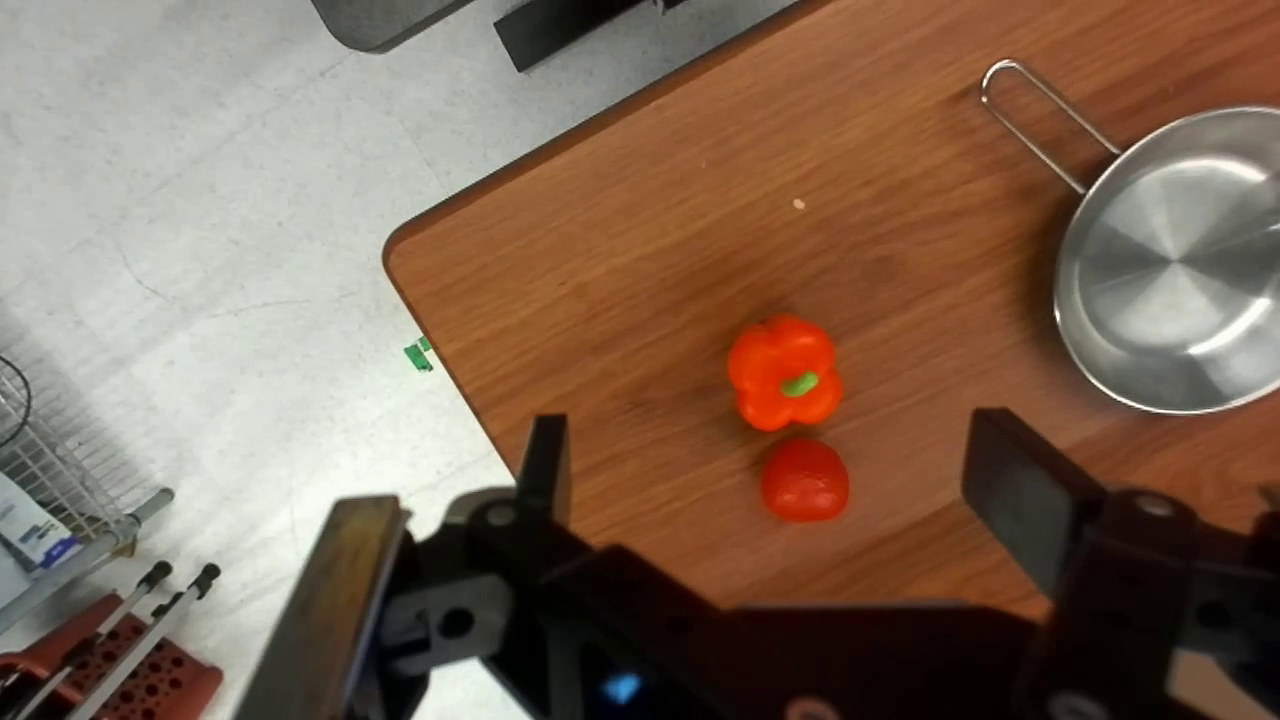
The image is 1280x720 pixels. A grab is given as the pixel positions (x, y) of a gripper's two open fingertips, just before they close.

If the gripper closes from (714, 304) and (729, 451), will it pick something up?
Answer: No

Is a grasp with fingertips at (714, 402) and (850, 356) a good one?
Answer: Yes

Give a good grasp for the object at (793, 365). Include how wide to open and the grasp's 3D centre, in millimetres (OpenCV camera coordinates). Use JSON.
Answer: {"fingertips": [[707, 387], [856, 352]], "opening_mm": 66, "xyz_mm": [62, 5, 318]}

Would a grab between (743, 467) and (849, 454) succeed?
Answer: Yes

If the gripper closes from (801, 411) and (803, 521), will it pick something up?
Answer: Yes

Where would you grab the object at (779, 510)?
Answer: [[738, 491], [856, 444]]

